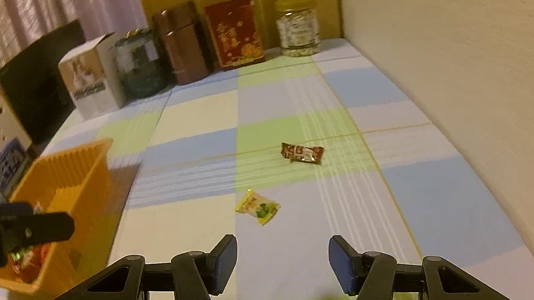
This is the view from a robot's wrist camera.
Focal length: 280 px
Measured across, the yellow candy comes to 1.1 inches.
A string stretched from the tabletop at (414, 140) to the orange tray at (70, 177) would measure 22.3 inches.
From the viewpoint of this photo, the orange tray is 15.7 inches away.
